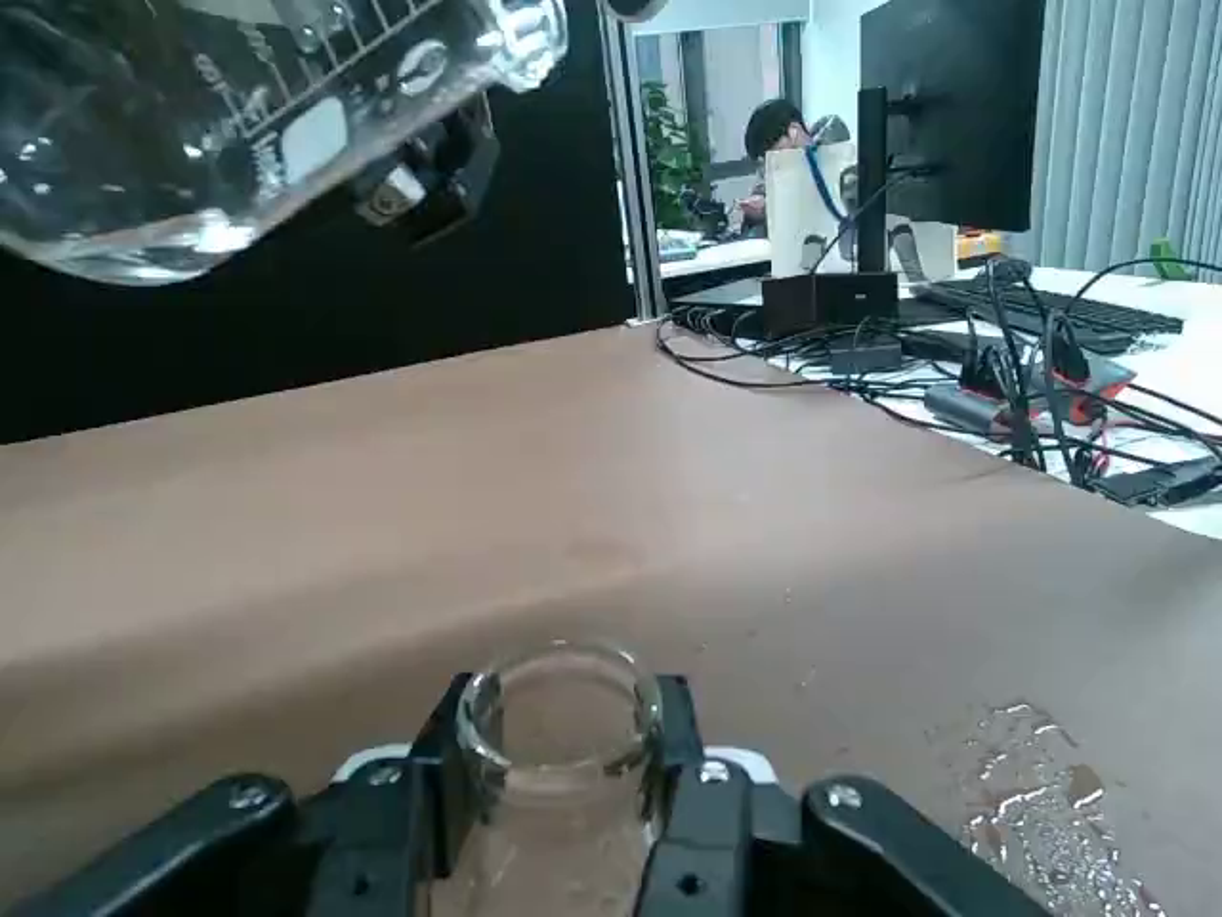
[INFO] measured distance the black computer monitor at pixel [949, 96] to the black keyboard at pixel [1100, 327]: 14.6 in
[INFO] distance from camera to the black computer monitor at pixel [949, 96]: 38.7 in
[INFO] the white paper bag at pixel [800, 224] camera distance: 57.1 in
